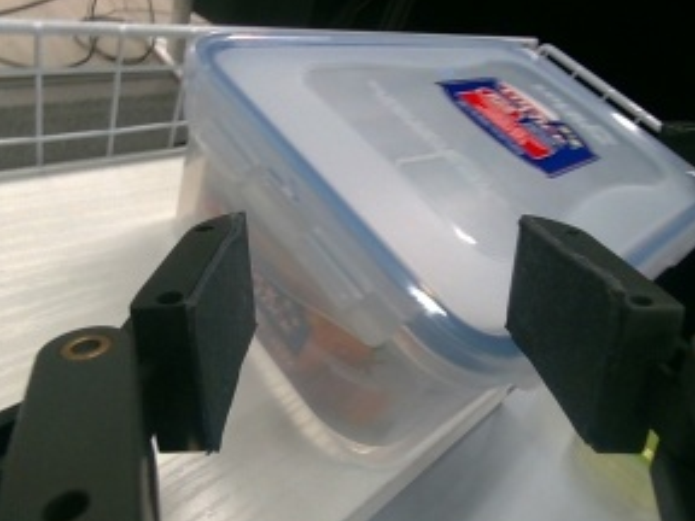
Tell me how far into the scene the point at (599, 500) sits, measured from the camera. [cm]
43.2

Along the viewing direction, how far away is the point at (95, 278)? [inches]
15.6

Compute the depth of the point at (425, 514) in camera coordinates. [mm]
365

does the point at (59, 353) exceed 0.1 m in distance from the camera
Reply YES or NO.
NO

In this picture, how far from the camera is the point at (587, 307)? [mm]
87

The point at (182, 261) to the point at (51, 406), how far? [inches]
1.3

